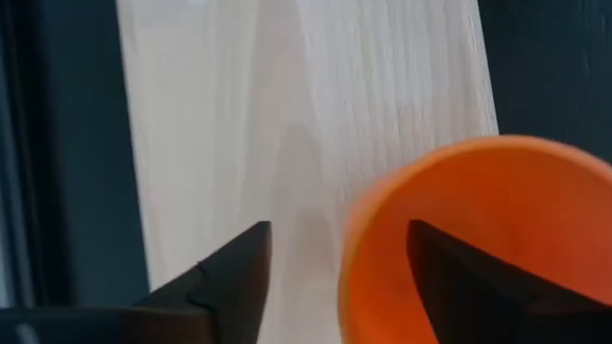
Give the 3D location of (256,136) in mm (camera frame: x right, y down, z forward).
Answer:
(-27, -19, 188)

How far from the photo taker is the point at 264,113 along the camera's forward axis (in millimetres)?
188

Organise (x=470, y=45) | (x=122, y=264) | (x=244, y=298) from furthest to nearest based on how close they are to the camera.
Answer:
(x=122, y=264), (x=470, y=45), (x=244, y=298)

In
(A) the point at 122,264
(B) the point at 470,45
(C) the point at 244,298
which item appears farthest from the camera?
(A) the point at 122,264

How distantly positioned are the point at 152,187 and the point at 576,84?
25.6 cm

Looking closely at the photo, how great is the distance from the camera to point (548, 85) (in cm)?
20.3

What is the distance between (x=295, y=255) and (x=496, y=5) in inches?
7.59

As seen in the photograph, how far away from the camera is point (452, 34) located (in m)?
0.18

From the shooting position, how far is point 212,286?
0.211 ft

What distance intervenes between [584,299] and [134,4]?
0.765 feet

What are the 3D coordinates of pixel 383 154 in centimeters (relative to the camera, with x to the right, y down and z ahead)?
(4.2, -0.9, 18.2)

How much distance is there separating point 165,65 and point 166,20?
0.085 feet

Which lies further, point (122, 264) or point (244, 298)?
point (122, 264)

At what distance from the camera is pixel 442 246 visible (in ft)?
0.27

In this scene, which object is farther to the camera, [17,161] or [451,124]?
[17,161]

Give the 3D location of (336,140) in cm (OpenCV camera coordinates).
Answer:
(1.7, -1.7, 18.5)

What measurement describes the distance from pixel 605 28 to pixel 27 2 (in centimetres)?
37.8

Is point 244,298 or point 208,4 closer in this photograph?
point 244,298

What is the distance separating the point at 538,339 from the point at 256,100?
16.5cm

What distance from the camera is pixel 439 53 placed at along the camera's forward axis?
182 mm

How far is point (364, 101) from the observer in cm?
18.4

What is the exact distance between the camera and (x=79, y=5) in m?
0.24

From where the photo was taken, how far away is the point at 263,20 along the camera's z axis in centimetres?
19.0
